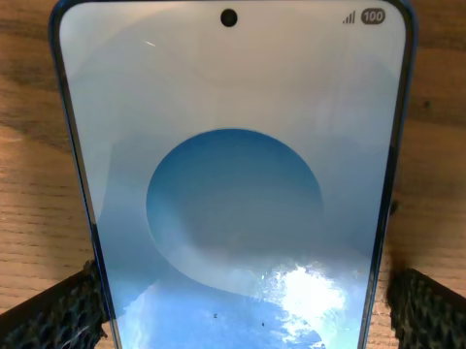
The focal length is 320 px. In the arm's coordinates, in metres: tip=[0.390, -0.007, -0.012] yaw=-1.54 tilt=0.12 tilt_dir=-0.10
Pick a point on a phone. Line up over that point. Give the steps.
Phone: pixel (229, 195)
Where the gripper would land: (247, 286)
Gap right in the picture ≈ -0.004 m
Gap up in the picture ≈ 0.032 m
Picture right, in the arm's axes = (cos(yaw), sin(yaw)) = (cos(-1.54), sin(-1.54)) = (0.031, -1.000)
Picture up, in the arm's axes = (-sin(yaw), cos(yaw)) = (1.000, 0.031)
Move = gap right * picture right + gap up * picture up = -0.004 * (0.031, -1.000) + 0.032 * (1.000, 0.031) = (0.032, 0.005) m
New position = tip + move = (0.390, -0.007) + (0.032, 0.005) = (0.422, -0.002) m
Length of the move = sqrt(0.032^2 + 0.005^2) = 0.032 m
Lined up before moving (within 0.02 m)? 0.032 >= 0.02, so no
